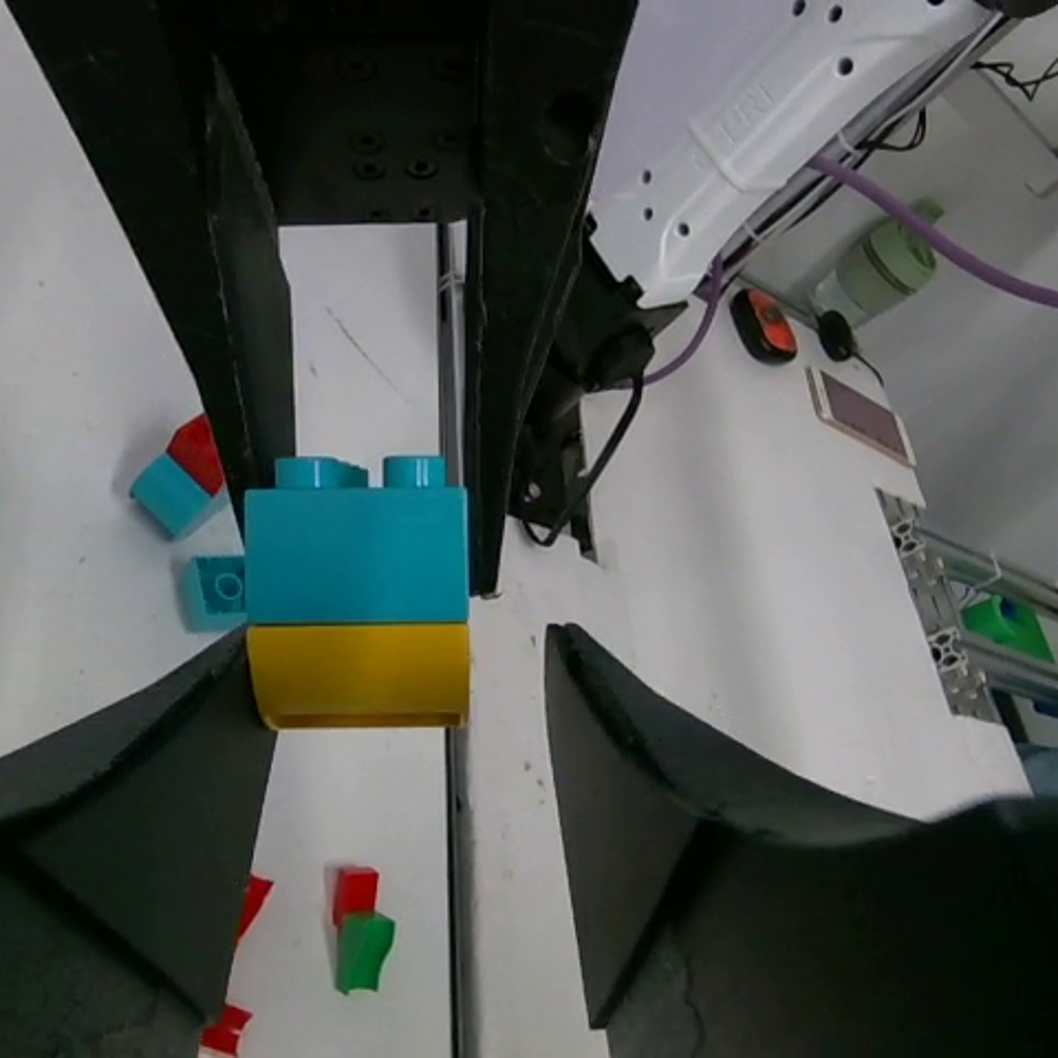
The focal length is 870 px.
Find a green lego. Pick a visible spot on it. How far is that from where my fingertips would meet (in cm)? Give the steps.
Where the fingertips would meet: pixel (410, 637), depth: about 14.9 cm
Green lego: pixel (366, 935), depth: about 36.3 cm
Forward = object depth - fingertip depth = 36.3 - 14.9 = 21.4 cm
Right of the fingertips: about -2.7 cm
Down from the fingertips: about 15.2 cm
Straight-line distance = sqrt(forward^2 + right^2 + down^2) = sqrt(21.4^2 + (-2.7)^2 + 15.2^2) = 26.4 cm
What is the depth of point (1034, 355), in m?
1.08
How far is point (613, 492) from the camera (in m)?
0.65
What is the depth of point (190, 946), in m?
0.09
